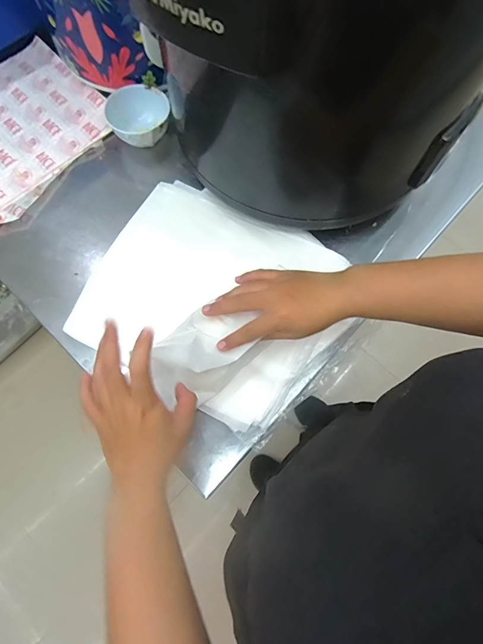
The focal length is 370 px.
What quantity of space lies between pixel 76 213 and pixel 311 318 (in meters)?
0.383

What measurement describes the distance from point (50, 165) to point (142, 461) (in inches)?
18.42

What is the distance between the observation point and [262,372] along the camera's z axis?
44.5 cm

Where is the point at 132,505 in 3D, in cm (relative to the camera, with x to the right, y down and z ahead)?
(-9.4, 15.9, 31.7)

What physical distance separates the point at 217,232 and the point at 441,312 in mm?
310

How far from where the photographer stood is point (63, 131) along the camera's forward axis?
57.2 centimetres

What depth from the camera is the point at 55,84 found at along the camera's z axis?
60.2cm

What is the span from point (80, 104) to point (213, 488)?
608 mm

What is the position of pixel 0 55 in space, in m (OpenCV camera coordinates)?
(-0.413, -0.456, 0.628)

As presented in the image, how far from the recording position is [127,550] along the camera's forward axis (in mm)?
300

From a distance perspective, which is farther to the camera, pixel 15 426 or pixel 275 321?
pixel 15 426

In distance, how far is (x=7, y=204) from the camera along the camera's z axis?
526 mm

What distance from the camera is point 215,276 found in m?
0.528

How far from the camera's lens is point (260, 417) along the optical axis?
0.422m

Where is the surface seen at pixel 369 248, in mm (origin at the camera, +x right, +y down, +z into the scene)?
(180, -103, 515)

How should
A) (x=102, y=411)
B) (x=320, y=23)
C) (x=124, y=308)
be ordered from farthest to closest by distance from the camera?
(x=124, y=308), (x=320, y=23), (x=102, y=411)

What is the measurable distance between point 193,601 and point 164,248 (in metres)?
0.409

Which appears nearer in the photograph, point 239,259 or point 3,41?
point 239,259

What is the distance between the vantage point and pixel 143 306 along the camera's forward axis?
1.664ft

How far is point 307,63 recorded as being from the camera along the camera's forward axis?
41.4cm

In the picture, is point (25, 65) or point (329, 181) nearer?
point (329, 181)

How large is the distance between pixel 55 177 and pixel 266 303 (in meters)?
0.398

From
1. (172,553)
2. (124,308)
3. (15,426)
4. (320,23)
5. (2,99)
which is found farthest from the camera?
(15,426)
